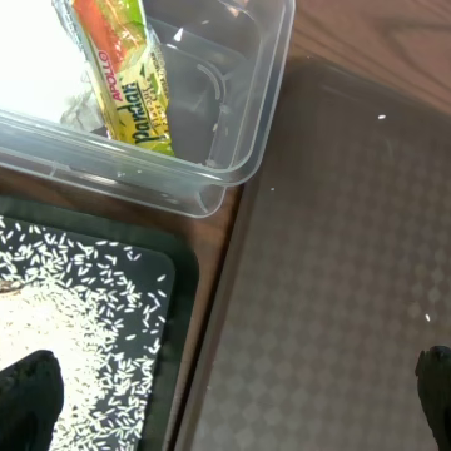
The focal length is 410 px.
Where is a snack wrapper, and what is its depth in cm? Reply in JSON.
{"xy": [122, 69], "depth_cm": 26.9}
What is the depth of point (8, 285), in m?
0.265
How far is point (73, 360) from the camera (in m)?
0.270
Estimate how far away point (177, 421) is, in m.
0.285
